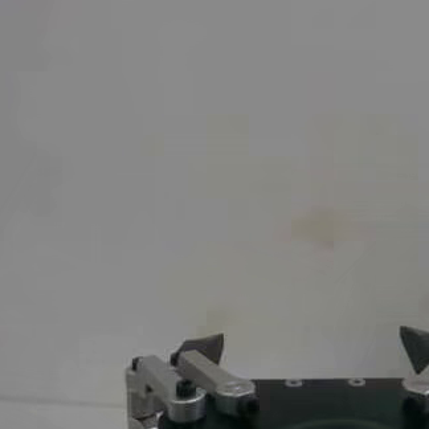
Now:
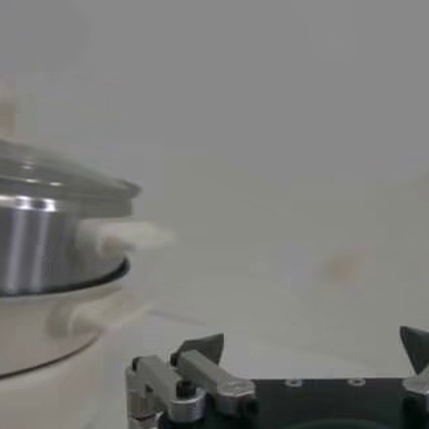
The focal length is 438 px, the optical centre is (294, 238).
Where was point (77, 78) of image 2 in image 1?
out of view
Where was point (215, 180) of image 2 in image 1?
[76, 247]
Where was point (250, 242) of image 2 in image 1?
[120, 308]
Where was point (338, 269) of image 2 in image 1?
[214, 325]
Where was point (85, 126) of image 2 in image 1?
out of view
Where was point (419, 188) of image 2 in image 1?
[284, 237]
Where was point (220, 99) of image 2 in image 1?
[76, 165]
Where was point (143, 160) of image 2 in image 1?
out of view
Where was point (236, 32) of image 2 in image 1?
[87, 98]
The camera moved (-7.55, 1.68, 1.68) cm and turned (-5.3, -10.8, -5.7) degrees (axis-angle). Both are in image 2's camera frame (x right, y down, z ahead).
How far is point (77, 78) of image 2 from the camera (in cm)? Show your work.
Match in image 1: out of view, so can't triangulate
Depth by eye ≈ 70.0 cm
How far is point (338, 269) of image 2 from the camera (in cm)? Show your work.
Match in image 1: (214, 325)
Lens distortion: small
With the camera's turn undone = (214, 325) rotated by (5.3, 10.8, 5.7) degrees = (292, 278)
Shift in x = 292 − 338 = -46 px
Pixels from centre = 292 − 294 = -2 px
Depth = (focal length × move right − pixels from centre × move ahead) ÷ shift = (438 × (-7.55) − (-2) × 1.68) ÷ (-46) = (-3306.9 − (-3.36)) ÷ (-46) = -3303.54 ÷ (-46) = 71.8 cm
